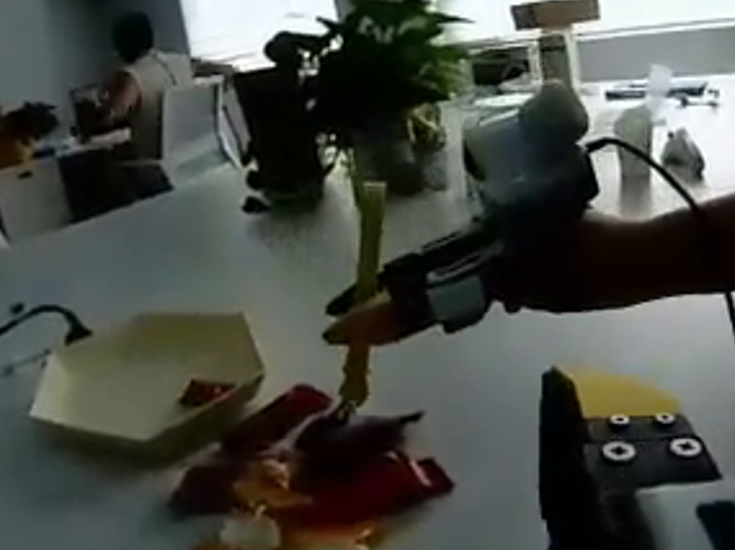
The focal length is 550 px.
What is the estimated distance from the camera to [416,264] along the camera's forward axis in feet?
1.13

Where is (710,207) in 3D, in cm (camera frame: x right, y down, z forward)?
(21.5, -2.5, 28.7)

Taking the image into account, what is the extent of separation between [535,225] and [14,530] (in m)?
0.38

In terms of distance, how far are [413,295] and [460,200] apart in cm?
55.6

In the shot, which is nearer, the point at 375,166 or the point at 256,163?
the point at 375,166

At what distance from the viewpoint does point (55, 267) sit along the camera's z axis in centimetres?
78.5

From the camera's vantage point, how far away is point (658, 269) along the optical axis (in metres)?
0.30

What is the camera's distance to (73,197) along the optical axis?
8.572 feet

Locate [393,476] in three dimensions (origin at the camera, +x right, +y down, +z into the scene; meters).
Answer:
(0.020, 0.124, 0.318)

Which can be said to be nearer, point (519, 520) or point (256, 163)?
point (519, 520)

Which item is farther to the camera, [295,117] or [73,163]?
[73,163]

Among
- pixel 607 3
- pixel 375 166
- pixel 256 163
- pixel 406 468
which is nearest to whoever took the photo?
pixel 406 468

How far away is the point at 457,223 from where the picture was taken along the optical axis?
0.75 metres

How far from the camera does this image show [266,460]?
13.58 inches

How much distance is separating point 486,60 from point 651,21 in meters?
0.83

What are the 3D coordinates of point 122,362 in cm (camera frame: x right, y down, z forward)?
(-23.1, 9.5, 48.9)

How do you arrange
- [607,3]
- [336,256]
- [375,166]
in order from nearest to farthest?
[336,256] < [375,166] < [607,3]

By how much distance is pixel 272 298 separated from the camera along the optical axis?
614mm

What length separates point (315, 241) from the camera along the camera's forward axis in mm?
765

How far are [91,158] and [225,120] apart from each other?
80.2 cm

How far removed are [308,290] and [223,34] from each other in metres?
3.60

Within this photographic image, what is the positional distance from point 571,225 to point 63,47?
204.76 inches

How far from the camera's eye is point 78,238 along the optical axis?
3.056ft
